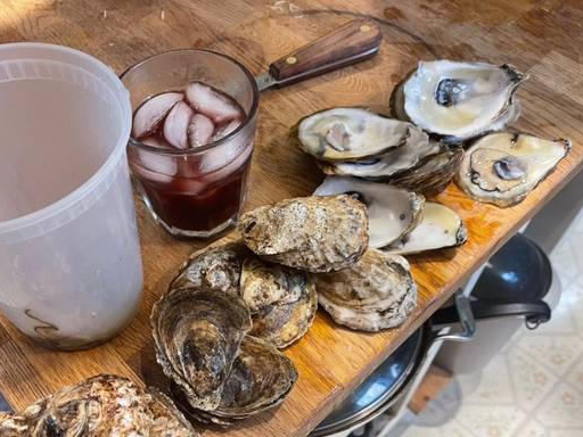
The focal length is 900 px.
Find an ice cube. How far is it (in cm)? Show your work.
Position in the image: (212, 102)
Endpoints: (187, 88), (239, 117)
Span in pixels = √((239 − 187)² + (117 − 88)²) = 60 px
Actual span ≈ 3.8 cm
Distance from the camera = focal length × actual span ÷ span in pixels = 900 × 3.8 ÷ 60 = 57.0 cm
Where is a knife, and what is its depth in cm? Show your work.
Position in the image: (325, 54)
Endpoints: (257, 83), (379, 30)
Span in pixels = √((379 − 257)² + (83 − 30)²) = 133 px
Actual span ≈ 9.9 cm
Distance from the camera = focal length × actual span ÷ span in pixels = 900 × 9.9 ÷ 133 = 67.0 cm
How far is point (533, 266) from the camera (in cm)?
84.7
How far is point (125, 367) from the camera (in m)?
0.521
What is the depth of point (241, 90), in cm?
56.5
